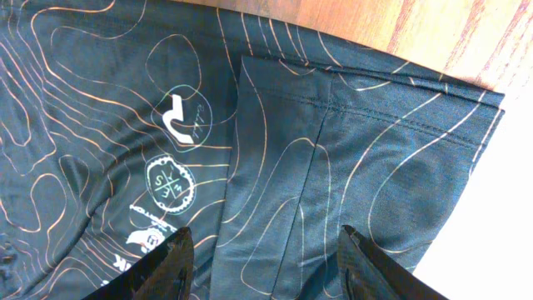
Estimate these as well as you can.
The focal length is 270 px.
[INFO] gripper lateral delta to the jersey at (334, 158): 39 mm right.
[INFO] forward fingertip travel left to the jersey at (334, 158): 63 mm.
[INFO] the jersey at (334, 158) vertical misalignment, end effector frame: 3 mm up.
